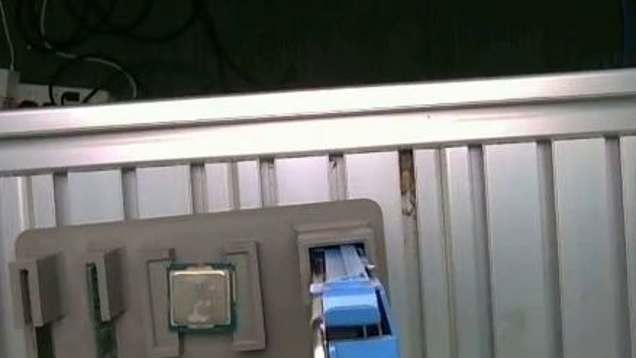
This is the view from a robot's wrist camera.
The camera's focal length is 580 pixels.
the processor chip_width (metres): 0.04
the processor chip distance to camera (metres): 0.31
